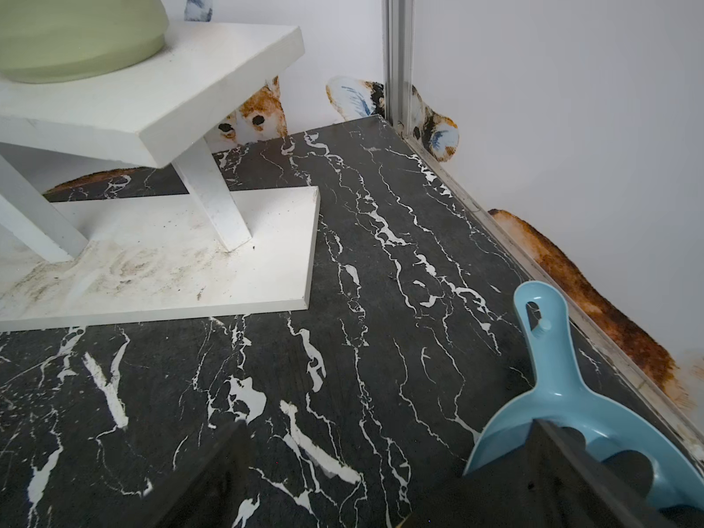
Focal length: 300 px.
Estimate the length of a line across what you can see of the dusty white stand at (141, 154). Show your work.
Real size ≈ 17.8 cm
Endpoints: (135, 65), (153, 319)
Size in the image = √((153 − 135)² + (319 − 65)²) = 255 px
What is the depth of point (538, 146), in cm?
30.6
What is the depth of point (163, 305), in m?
0.25
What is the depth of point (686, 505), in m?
0.16
